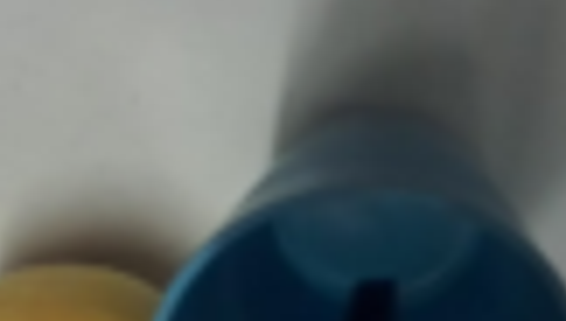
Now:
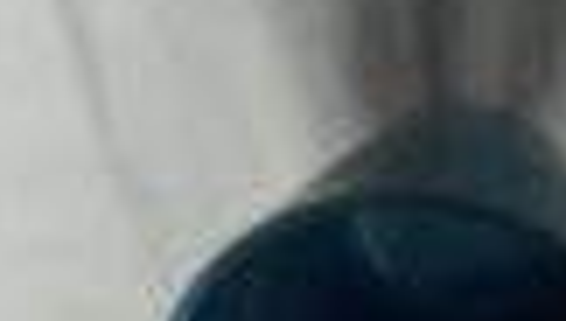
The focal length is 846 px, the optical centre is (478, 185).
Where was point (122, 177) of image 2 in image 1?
out of view
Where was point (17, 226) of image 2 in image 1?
out of view
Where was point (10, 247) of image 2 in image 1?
out of view
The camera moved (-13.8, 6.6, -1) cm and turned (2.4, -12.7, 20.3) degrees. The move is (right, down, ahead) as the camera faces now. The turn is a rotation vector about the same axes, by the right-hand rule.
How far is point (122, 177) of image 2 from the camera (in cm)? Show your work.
Same point in image 1: out of view, so can't triangulate
Depth by eye ≈ 25.7 cm
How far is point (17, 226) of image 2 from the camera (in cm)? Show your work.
Same point in image 1: out of view, so can't triangulate
Depth by eye ≈ 26.3 cm
